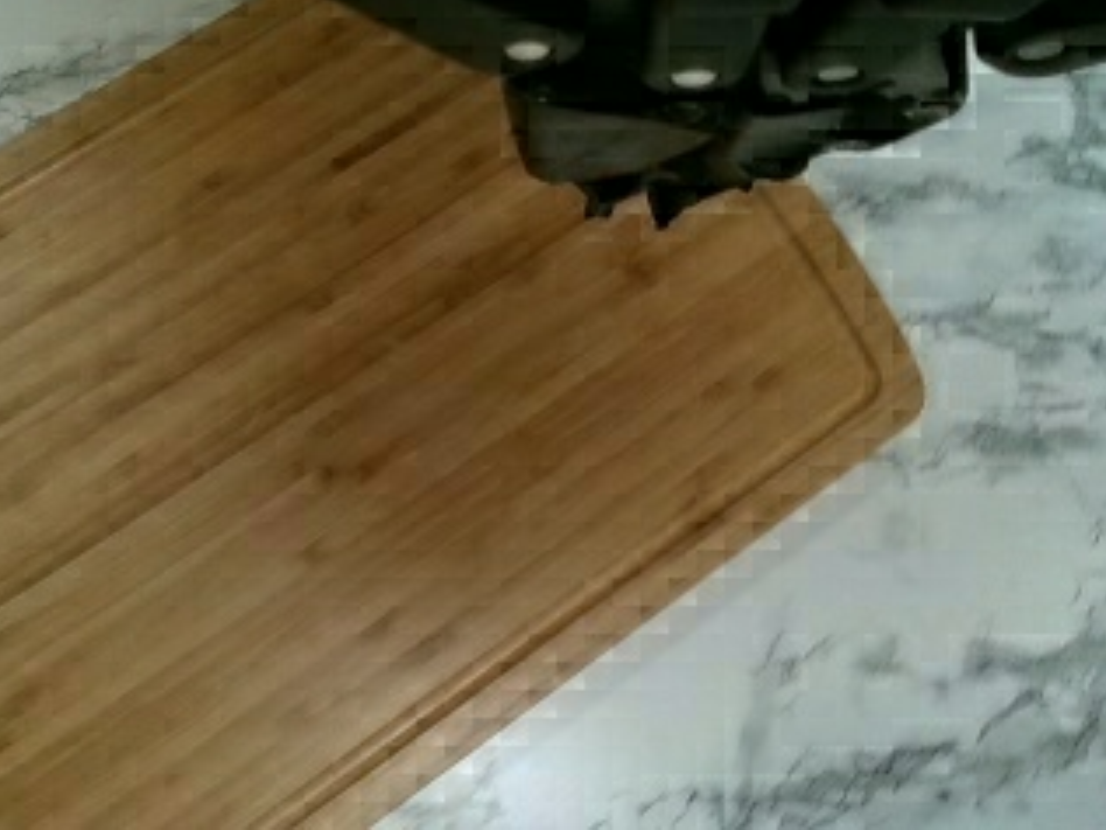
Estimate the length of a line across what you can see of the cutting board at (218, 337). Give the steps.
True span ≈ 29.5 cm
Opposite edges: (79, 105), (468, 750)
Span in pixels = √((468 − 79)² + (750 − 105)²) = 753 px
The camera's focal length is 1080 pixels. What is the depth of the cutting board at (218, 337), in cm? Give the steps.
Depth = focal length × true span / span in pixels = 1080 × 29.5 / 753 = 42.3 cm
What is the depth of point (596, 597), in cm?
38.9
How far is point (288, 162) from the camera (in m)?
0.433
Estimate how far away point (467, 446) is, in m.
0.402
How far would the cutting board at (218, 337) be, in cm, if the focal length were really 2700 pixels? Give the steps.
Depth = focal length × true span / span in pixels = 2700 × 29.5 / 753 = 105.8 cm
